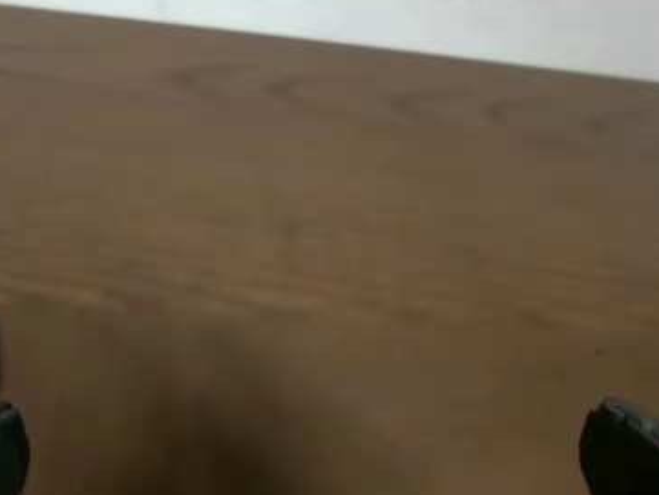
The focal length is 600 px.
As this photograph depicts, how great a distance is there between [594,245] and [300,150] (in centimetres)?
23.3

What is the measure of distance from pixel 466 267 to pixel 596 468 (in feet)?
1.036

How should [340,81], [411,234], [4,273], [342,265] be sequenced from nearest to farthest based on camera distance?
1. [4,273]
2. [342,265]
3. [411,234]
4. [340,81]

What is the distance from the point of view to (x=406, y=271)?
0.394 meters

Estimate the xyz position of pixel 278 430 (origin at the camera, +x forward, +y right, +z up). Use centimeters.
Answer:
(30.0, -2.6, -9.1)

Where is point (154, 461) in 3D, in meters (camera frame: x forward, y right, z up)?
(0.278, -0.082, -0.100)

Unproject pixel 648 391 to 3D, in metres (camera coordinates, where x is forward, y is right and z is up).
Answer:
(0.362, 0.190, -0.086)

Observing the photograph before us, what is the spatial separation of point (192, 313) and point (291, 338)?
58mm

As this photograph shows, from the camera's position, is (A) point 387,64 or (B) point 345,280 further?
(A) point 387,64

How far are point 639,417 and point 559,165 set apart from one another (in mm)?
469

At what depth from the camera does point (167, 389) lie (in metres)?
0.304

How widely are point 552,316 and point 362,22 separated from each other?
0.345 m

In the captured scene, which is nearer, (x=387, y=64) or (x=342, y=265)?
(x=342, y=265)

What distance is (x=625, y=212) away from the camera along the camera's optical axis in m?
0.486

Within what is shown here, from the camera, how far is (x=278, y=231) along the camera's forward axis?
0.398m

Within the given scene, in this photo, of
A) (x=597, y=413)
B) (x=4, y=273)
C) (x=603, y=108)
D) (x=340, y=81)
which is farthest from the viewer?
(x=603, y=108)

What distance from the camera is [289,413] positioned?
308mm

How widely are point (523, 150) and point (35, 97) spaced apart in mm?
409

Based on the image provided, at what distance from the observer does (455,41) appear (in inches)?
23.88

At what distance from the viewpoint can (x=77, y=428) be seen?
0.923 feet

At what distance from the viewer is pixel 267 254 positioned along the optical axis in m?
0.382

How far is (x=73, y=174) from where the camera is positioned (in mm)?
400

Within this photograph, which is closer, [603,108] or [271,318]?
[271,318]
